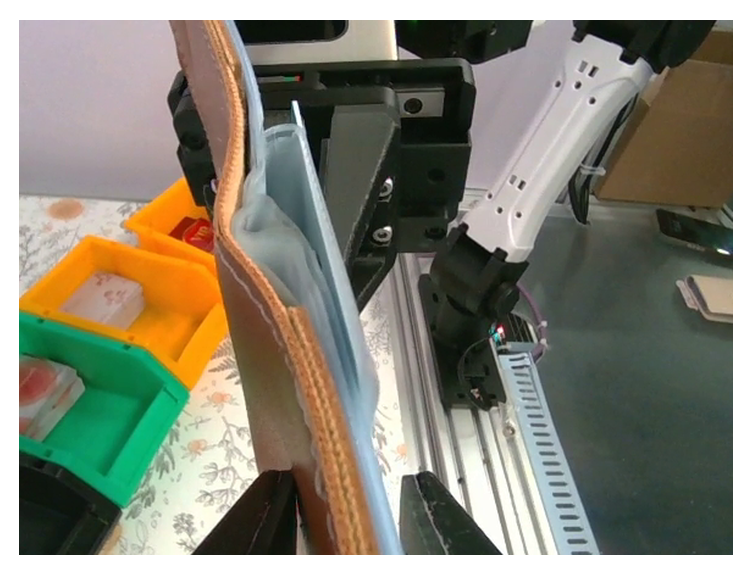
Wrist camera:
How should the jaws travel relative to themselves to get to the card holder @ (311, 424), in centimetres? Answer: 0.6 to the left, 2.1 up, 0.5 back
